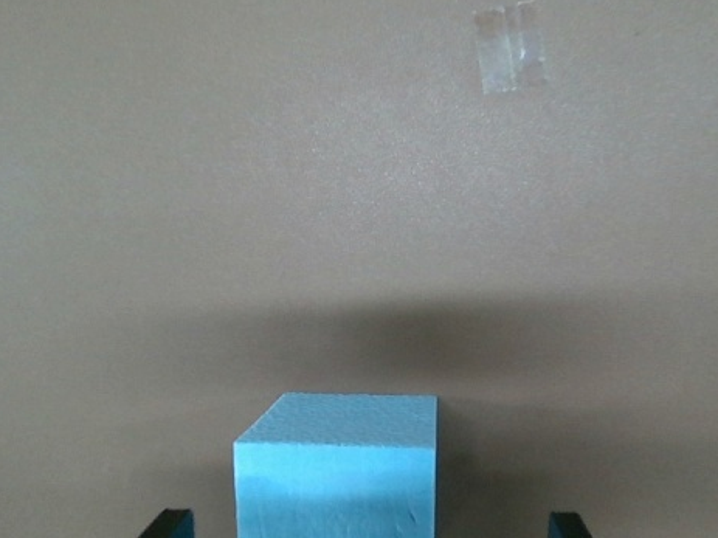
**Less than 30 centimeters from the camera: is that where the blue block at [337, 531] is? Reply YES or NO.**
YES

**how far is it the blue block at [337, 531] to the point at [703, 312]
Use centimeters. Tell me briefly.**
approx 15.1 centimeters

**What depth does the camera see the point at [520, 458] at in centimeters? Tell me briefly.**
Its depth is about 22.2 centimeters.

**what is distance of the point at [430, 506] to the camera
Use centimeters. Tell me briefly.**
That's 17.1 centimeters.

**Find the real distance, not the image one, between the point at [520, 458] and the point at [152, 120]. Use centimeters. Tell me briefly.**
About 18.8 centimeters, straight-line.

